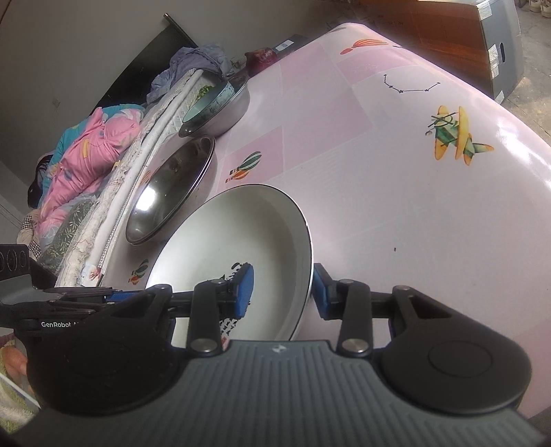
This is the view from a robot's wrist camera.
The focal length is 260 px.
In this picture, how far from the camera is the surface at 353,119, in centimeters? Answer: Depth: 24.7cm.
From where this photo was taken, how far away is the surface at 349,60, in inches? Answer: Somewhere near 13.1in.
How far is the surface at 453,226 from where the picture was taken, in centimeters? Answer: That's 13.5cm.
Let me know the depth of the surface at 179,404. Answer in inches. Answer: 1.4in.
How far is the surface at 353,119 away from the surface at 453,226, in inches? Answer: They're about 6.2in apart.
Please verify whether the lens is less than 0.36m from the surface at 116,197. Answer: No.
